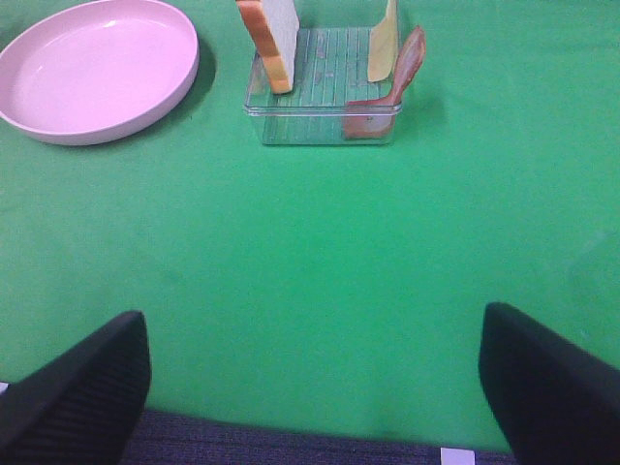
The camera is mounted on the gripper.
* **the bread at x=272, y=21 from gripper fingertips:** 14 inches
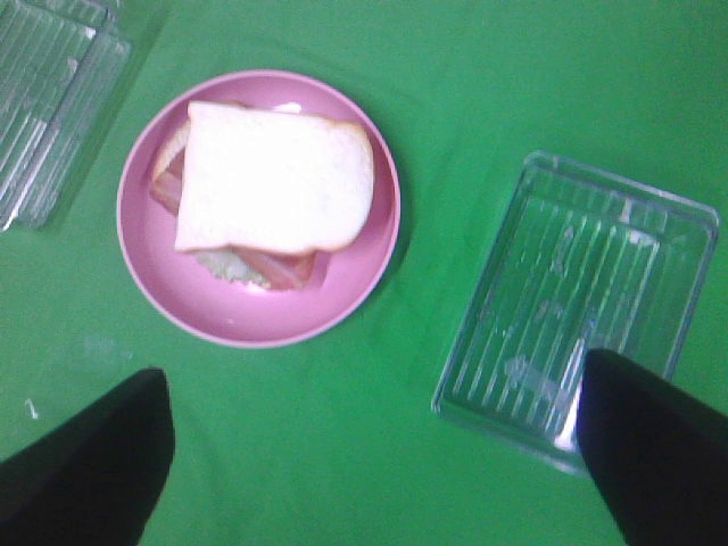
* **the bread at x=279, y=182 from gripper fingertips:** 11 inches
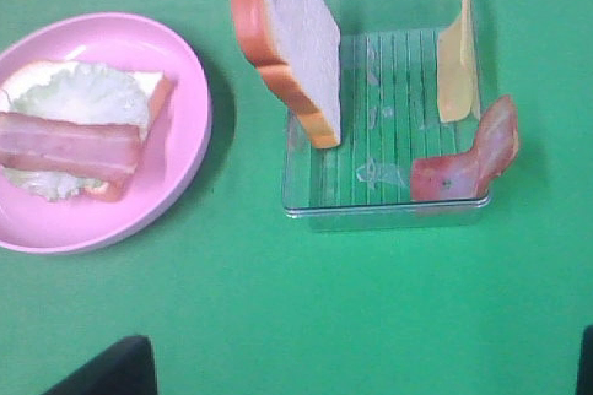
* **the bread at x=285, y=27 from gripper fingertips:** 12 inches
